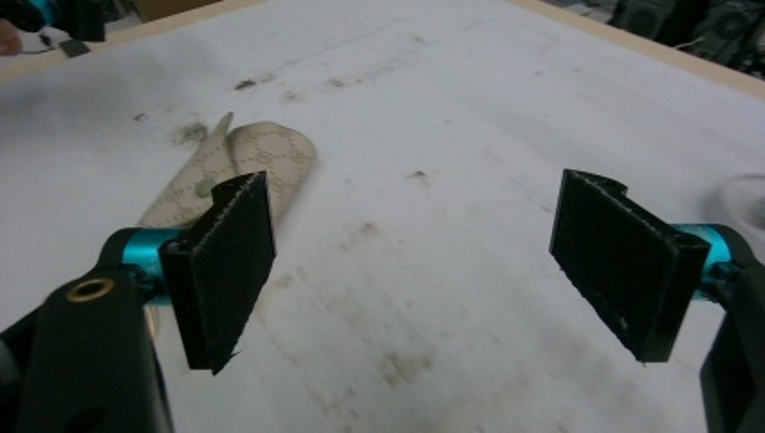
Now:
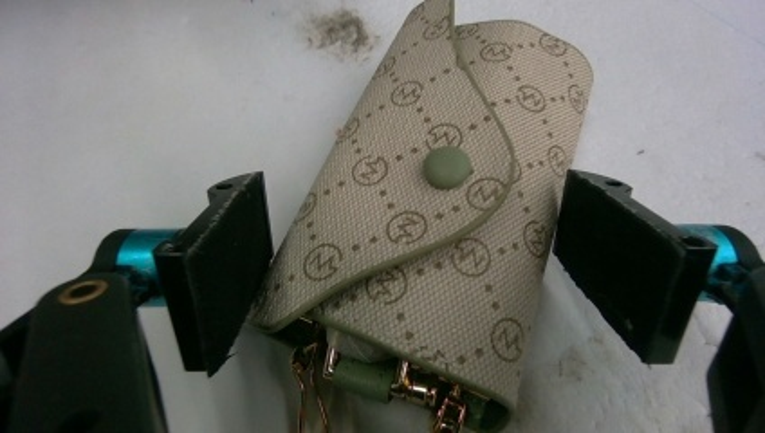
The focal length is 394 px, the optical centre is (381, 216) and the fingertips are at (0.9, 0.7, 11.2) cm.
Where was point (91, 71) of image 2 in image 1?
[31, 170]
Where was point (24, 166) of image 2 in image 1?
out of view
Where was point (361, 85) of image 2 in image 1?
[186, 161]
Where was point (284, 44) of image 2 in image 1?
[157, 144]
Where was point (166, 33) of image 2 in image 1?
[83, 143]
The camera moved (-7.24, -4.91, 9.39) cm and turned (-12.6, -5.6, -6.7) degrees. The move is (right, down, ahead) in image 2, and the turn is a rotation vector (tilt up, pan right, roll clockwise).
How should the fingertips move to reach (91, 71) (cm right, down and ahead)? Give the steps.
Match in image 1: (31, 170)
Lens distortion: small
Corrected for the turn = (31, 170) rotated by (12.6, 5.6, 6.7) degrees = (89, 47)
Disparity in y = 47 - 71 = -24 px
Pixels from centre = 47 - 216 = -169 px
Depth = (focal length * move down - pixels from centre * move ahead) / disparity = (394 * (-4.91) - (-169) * 9.39) / (-24) = (-1934.54 - (-1586.91)) / (-24) = -347.63 / (-24) = 14.5 cm
Right of the camera ≈ -10.8 cm
Down from the camera ≈ -5.4 cm
Offset = (right, down, depth) - fingertips = (-10.8, -5.4, 14.5) - (0.9, 0.7, 11.2) = (-11.7, -6.1, 3.3) cm
Is that point where the fingertips would close? no
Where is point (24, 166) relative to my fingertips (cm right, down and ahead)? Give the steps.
Match in image 1: out of view, so can't triangulate
Estimated depth ≈ 13.0 cm
Right of the camera = (x - centre x) * depth / focal length = (24 - 381) * 13.0 / 394 = -11.8 cm
Down from the camera = (y - centre y) * depth / focal length = (166 - 216) * 13.0 / 394 = -1.6 cm
Offset = (right, down, depth) - fingertips = (-11.8, -1.6, 13.0) - (0.9, 0.7, 11.2) = (-12.7, -2.3, 1.8) cm
Is that point where the fingertips would close? no
